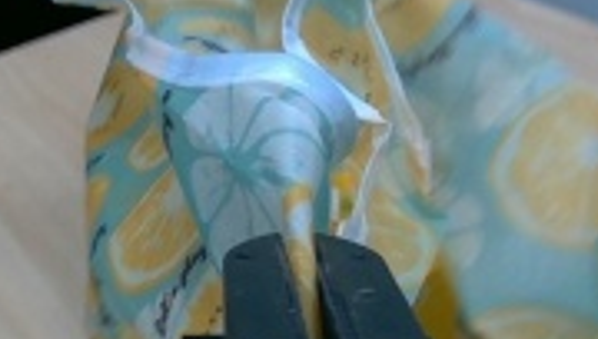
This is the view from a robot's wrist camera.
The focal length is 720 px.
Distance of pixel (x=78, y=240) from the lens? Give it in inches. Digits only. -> 14.8
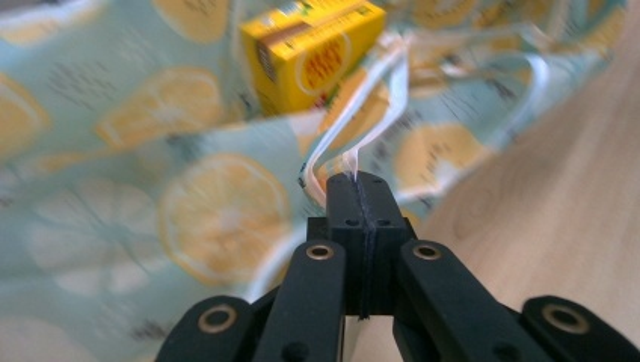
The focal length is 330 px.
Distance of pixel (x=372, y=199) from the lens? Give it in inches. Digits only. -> 3.5
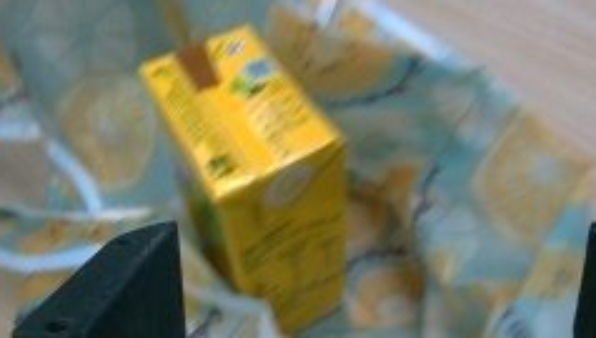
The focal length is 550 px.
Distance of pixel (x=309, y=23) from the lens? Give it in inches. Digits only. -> 7.8
